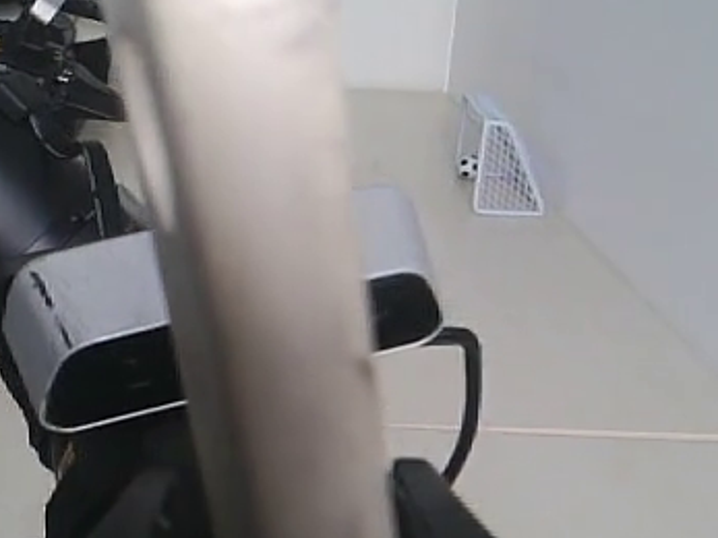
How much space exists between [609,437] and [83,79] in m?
0.77

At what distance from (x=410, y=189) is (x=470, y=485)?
2.254ft

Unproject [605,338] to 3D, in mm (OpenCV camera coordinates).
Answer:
(231, 65, 992)

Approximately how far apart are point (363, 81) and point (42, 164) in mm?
1579

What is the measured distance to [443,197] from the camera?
1.37 metres

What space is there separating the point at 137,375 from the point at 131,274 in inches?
0.90

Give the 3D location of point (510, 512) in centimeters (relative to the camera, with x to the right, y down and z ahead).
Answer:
(10.3, 16.7, 71.9)

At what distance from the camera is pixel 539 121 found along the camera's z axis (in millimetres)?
1385

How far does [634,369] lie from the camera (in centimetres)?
93.5

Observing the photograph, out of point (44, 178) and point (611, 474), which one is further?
point (611, 474)

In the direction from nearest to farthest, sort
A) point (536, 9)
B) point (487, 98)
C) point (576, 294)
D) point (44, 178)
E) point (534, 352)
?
point (44, 178)
point (534, 352)
point (576, 294)
point (536, 9)
point (487, 98)

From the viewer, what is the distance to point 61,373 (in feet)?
0.71

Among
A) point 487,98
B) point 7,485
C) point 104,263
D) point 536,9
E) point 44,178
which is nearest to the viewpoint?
point 104,263

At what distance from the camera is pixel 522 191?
1.36m

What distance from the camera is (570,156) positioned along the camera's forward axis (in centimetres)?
127.4

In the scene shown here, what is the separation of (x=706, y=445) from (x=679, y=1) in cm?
42.1

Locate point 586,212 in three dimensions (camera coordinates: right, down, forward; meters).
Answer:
(0.264, -0.067, 1.222)

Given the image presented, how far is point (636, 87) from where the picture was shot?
108.2 centimetres

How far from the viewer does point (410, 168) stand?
4.819 feet

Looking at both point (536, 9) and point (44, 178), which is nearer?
point (44, 178)

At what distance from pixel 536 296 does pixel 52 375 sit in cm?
89.7

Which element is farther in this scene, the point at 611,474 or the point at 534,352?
the point at 534,352

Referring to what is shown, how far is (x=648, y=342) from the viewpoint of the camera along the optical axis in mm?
993
